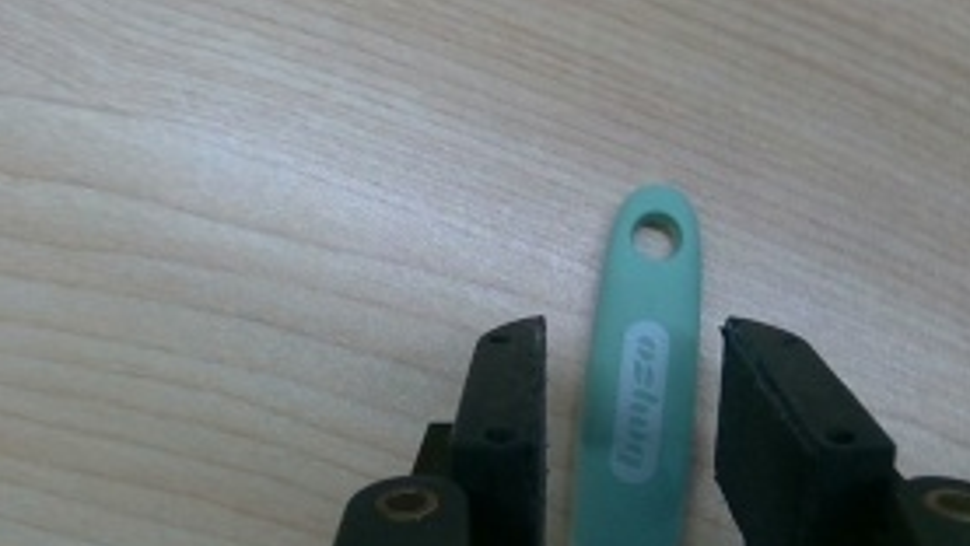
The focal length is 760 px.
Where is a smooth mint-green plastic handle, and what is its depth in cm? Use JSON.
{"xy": [635, 446], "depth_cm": 9.8}
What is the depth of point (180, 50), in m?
0.129
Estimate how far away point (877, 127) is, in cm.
12.8
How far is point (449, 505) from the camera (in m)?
0.069
